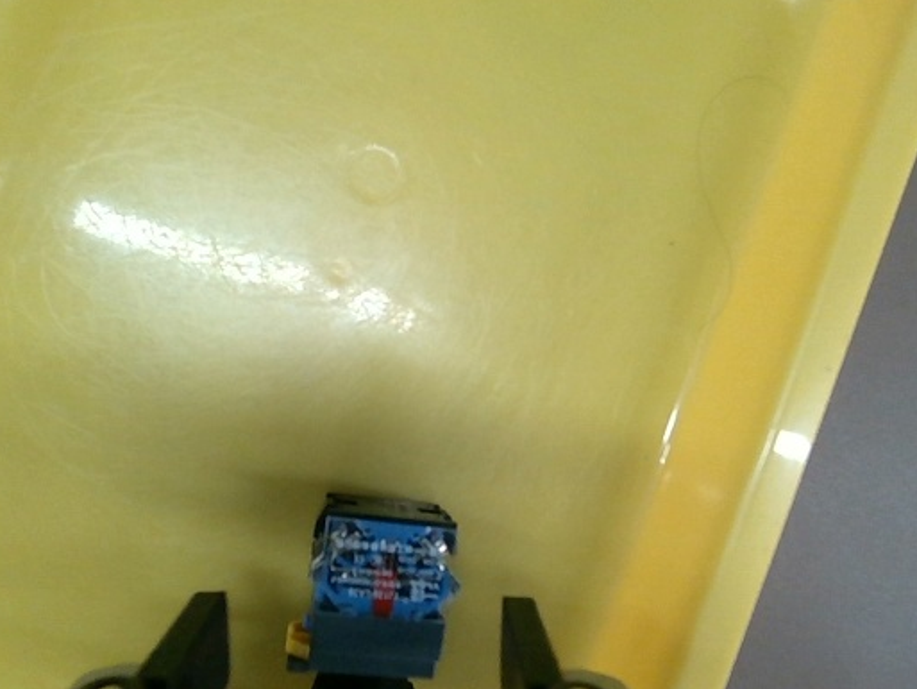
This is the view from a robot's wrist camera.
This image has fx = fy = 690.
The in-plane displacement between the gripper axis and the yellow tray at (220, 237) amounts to 4.1 cm to the left and 9.5 cm up.
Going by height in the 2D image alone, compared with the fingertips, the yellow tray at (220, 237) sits higher.
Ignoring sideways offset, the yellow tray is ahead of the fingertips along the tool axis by 3.4 cm.
